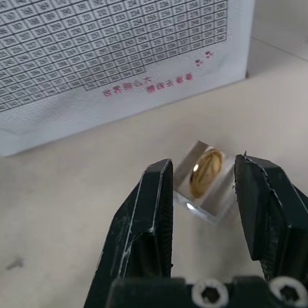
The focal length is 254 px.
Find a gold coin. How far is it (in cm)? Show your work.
Position in the image: (206, 172)
Endpoints: (190, 192), (219, 151)
Size in pixels = √((219 - 190)² + (192 - 151)²) = 50 px
Physical size ≈ 2.5 cm
Distance from the camera = focal length · physical size / size in pixels = 254 · 2.5 / 50 = 12.7 cm
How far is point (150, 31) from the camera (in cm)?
12.1
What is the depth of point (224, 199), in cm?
12.3
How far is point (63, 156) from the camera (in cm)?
14.7
